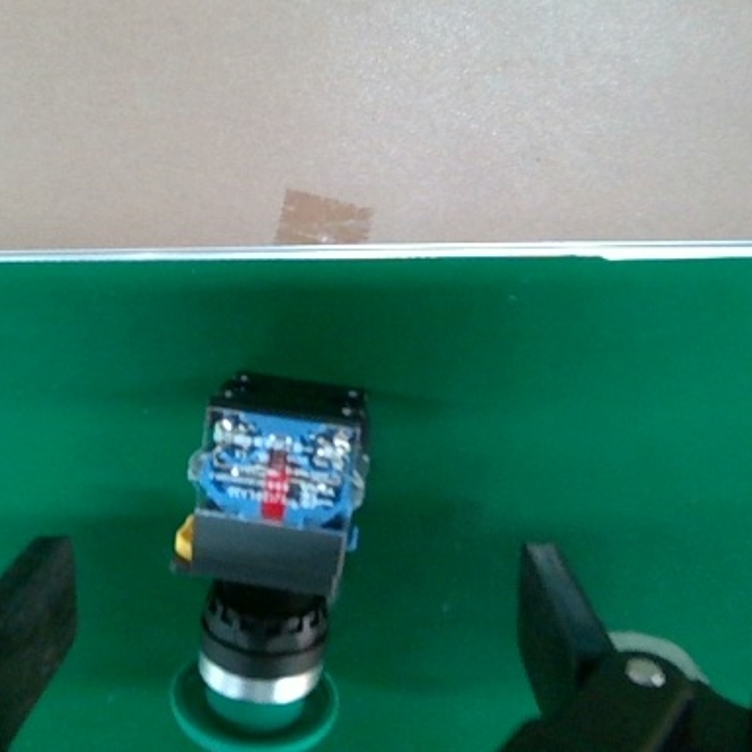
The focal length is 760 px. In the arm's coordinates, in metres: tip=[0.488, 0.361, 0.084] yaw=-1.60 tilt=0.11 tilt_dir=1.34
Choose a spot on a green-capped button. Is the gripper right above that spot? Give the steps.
Green-capped button: pixel (273, 566)
Spot straight below the gripper: (303, 561)
Gap right in the image ~ -0.003 m
Gap up in the image ~ 0.005 m
Image right, in the arm's axes = (cos(yaw), sin(yaw)) = (cos(-1.60), sin(-1.60)) = (-0.029, -1.000)
Image up, in the arm's axes = (-sin(yaw), cos(yaw)) = (1.000, -0.029)
Move = gap right * image right + gap up * image up = -0.003 * (-0.029, -1.000) + 0.005 * (1.000, -0.029) = (0.005, 0.003) m
Target = tip + move = (0.488, 0.361) + (0.005, 0.003) = (0.493, 0.364) m
Length of the move = sqrt(0.005**2 + 0.003**2) = 0.006 m
Lined up (within 0.02 m)? 0.006 < 0.02, so yes
